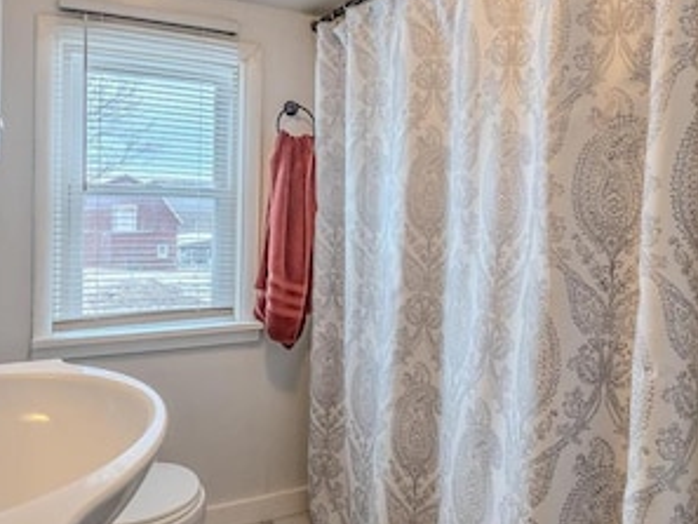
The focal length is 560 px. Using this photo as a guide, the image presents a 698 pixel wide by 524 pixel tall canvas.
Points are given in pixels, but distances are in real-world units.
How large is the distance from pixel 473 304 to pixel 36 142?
1511 mm

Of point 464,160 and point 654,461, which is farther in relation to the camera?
point 464,160

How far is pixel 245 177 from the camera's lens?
214 cm

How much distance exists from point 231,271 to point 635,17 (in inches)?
65.3

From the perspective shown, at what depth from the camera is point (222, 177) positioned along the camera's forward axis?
7.04 ft

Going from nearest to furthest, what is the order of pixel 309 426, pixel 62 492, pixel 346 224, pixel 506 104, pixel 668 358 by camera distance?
1. pixel 62 492
2. pixel 668 358
3. pixel 506 104
4. pixel 346 224
5. pixel 309 426

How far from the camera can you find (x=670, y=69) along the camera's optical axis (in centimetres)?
85

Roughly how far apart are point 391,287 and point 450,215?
298 millimetres

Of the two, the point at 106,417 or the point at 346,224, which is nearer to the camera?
the point at 106,417

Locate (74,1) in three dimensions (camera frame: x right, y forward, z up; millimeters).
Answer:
(-936, 1766, 890)

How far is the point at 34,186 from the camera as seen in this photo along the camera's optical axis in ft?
5.95

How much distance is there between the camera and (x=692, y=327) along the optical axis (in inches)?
34.9

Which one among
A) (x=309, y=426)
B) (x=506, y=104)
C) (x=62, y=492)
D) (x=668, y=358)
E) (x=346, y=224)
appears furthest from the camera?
(x=309, y=426)

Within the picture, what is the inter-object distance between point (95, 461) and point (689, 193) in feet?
3.46

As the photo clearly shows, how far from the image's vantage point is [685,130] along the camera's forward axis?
0.86 m

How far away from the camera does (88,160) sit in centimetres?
191

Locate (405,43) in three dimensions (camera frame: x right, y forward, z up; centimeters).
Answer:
(16, 153, 63)

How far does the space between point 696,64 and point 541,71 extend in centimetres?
29

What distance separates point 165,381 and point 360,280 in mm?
834

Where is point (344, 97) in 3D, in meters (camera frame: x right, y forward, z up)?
(-0.02, 1.98, 0.61)

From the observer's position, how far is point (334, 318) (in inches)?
80.9

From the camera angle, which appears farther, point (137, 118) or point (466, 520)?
point (137, 118)

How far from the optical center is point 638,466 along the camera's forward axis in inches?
36.5
